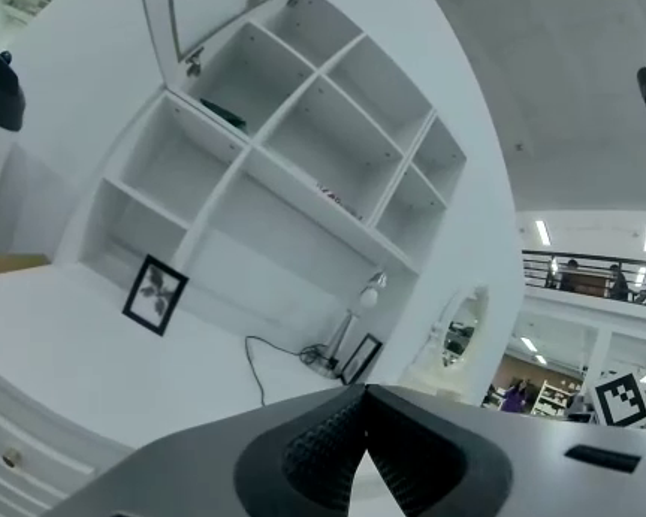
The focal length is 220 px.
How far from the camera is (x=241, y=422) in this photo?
2.75 inches

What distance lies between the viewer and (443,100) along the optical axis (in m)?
1.057

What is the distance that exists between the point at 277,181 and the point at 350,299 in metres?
0.557

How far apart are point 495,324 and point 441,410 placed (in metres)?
2.017

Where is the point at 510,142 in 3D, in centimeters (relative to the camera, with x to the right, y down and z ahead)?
(345.3, -231.6, 316.0)

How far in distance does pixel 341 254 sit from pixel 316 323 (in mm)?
300

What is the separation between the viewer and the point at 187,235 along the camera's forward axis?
50.7cm

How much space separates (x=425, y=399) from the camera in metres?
0.079

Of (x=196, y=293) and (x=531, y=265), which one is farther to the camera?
(x=531, y=265)

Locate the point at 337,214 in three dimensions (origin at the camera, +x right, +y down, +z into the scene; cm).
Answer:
(4.1, -13.4, 67.9)

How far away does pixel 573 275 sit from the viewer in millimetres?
2474

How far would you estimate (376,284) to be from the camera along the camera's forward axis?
2.220 feet

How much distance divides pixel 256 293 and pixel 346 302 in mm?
370

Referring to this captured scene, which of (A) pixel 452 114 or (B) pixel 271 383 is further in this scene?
(A) pixel 452 114

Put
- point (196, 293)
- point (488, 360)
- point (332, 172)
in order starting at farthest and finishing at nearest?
point (488, 360) → point (332, 172) → point (196, 293)

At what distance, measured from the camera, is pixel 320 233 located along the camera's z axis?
87.9 cm

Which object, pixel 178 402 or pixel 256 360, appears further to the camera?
pixel 256 360

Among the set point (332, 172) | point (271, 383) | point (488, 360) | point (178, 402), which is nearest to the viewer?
point (178, 402)

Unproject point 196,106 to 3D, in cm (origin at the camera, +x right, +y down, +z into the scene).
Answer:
(-31.8, -36.8, 47.9)

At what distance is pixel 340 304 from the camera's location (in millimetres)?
937

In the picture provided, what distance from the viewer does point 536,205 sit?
325.9cm

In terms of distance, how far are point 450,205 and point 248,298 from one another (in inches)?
34.07

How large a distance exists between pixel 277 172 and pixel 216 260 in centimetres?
36.2
